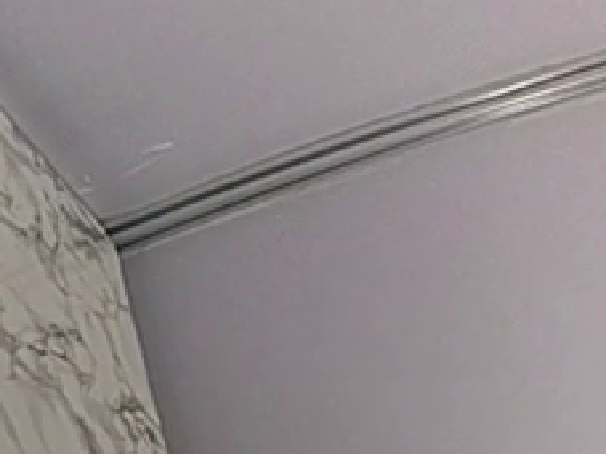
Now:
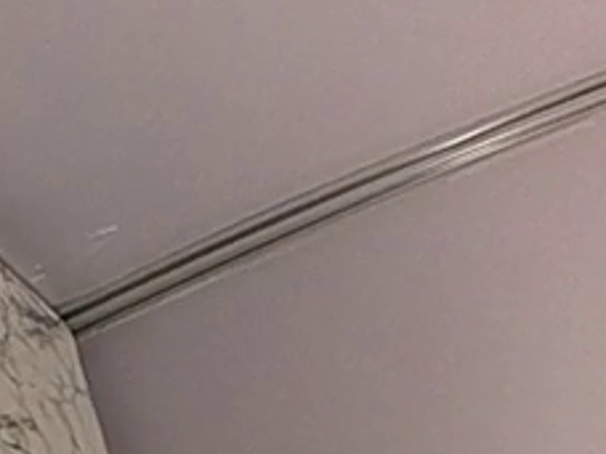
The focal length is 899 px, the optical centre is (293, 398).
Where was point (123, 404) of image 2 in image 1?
[163, 324]
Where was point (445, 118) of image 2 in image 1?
[509, 62]
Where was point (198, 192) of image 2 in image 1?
[256, 115]
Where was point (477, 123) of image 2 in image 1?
[540, 71]
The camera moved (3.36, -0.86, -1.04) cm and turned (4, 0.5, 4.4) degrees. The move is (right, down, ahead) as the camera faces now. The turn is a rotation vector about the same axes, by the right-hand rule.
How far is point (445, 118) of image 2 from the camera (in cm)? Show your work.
Same point in image 1: (509, 62)
Lens distortion: too large to triangulate
Estimated depth ≈ 92.8 cm
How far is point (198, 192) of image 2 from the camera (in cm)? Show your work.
Same point in image 1: (256, 115)
Lens distortion: too large to triangulate
Estimated depth ≈ 88.3 cm
